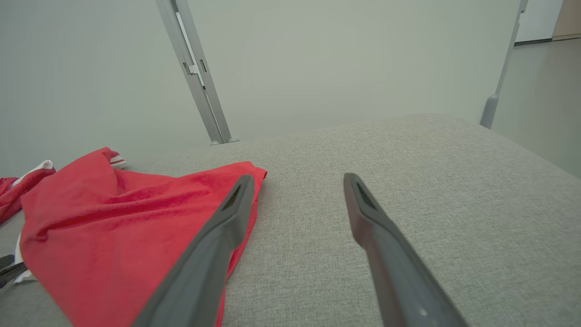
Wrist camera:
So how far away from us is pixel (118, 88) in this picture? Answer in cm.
Estimated at 67.4 centimetres.
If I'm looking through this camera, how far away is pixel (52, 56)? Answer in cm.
61.4 centimetres from the camera.
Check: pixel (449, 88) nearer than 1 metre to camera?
Yes.
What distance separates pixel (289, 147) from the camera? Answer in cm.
38.7 centimetres.
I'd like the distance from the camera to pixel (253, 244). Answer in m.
I'd estimate 0.223 metres.
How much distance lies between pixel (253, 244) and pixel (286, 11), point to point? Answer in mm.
Approximately 616 millimetres.
